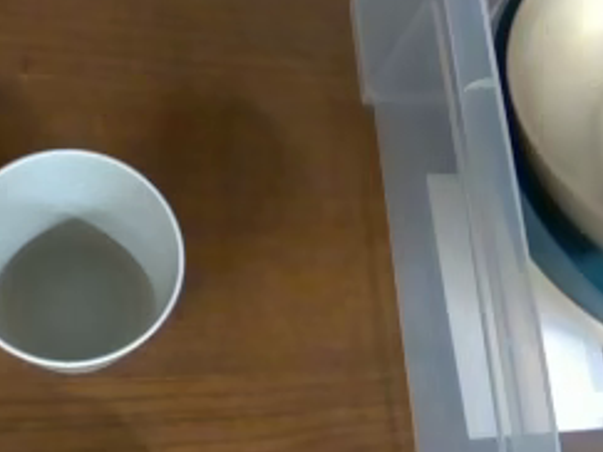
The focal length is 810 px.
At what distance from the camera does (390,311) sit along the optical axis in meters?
0.38

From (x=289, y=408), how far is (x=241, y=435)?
24 millimetres

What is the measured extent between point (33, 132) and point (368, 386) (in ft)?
0.63

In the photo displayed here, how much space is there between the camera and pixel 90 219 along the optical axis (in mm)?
324

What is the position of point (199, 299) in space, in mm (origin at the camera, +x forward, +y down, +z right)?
(357, 33, -46)

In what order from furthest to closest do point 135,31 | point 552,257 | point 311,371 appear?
point 135,31 → point 311,371 → point 552,257

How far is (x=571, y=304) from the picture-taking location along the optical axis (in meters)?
0.34

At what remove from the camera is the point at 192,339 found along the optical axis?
350 millimetres

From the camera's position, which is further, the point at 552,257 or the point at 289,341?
the point at 289,341

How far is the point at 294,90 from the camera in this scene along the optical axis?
0.40 metres

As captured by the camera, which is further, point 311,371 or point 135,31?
point 135,31

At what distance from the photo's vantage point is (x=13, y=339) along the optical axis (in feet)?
1.08

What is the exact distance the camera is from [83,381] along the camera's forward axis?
1.091 feet

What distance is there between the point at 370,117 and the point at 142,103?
0.367 ft

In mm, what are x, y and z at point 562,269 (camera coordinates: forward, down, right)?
(332, 18, 100)

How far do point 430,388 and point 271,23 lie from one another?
0.645 ft

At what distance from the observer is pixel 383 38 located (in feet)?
1.25

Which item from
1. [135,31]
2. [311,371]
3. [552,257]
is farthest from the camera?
[135,31]

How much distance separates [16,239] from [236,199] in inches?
4.20

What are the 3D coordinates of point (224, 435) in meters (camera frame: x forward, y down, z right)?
(0.340, 0.090, -0.033)

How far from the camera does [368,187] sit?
39.6 centimetres

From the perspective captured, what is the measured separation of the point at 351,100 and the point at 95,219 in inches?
5.90

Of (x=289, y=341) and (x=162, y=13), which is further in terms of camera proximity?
(x=162, y=13)
